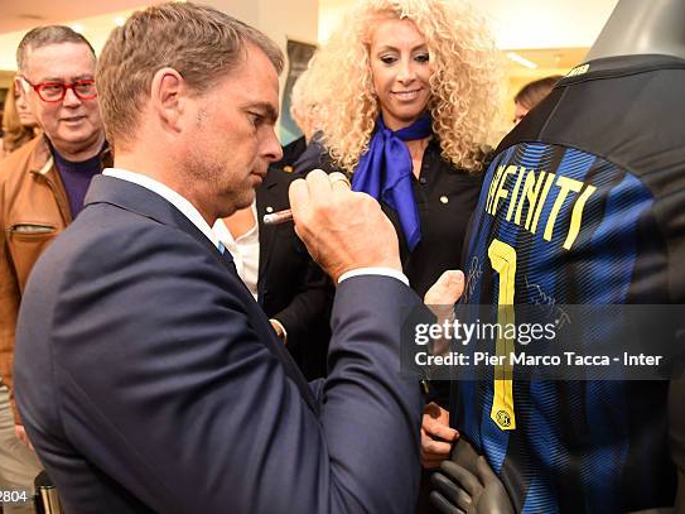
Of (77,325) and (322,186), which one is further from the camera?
(322,186)

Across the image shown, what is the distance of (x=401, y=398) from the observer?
2.44ft

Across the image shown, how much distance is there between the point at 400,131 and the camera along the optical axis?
6.48ft

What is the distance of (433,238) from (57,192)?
1.22 meters

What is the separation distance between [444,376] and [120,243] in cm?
75

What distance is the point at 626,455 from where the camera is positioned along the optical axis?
2.69 ft

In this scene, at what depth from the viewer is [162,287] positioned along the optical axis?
668mm

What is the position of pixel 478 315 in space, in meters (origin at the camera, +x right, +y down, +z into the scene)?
(0.24, 0.10, 1.10)

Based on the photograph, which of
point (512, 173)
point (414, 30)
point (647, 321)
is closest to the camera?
point (647, 321)

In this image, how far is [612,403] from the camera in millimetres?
823

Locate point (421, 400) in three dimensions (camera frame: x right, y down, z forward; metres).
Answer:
(0.10, 0.19, 0.79)

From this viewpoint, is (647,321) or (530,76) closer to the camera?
(647,321)

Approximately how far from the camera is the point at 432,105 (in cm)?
202

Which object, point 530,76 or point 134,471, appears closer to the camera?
point 134,471

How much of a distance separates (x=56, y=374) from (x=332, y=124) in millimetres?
1566

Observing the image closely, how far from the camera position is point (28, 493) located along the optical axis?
67.7 inches

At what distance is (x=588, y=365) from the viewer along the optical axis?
85cm

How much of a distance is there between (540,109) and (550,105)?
3cm

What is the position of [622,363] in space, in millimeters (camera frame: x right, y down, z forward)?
(369, 140, 813)

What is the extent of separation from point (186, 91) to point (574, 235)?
1.87 feet

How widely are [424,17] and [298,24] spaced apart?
3.10m

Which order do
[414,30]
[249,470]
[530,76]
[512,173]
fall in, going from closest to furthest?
[249,470], [512,173], [414,30], [530,76]

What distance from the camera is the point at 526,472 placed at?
0.96 m
